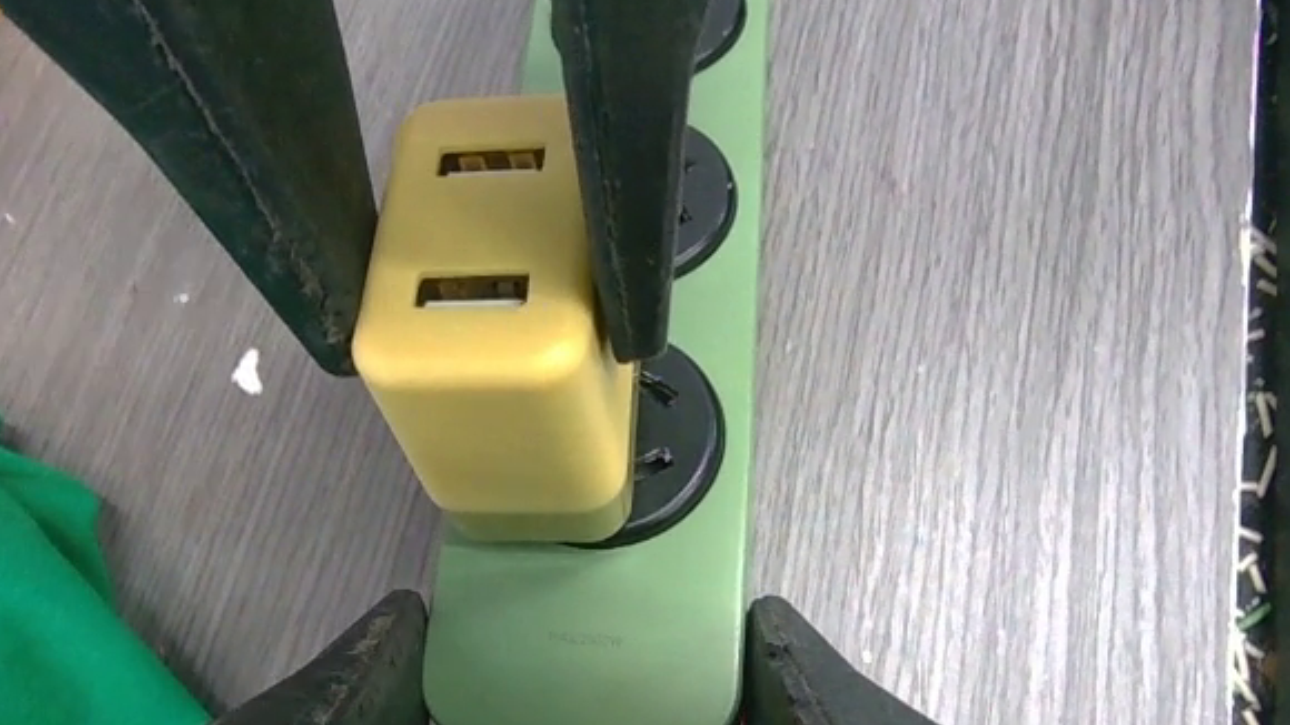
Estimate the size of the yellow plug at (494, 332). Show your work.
Physical span ≈ 5.6 cm
Edge pixels: (494, 98), (494, 539)
Apparent span = 539 - 98 = 441 px
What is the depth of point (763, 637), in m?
0.123
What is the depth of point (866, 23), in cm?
21.4
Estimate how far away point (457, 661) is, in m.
0.133
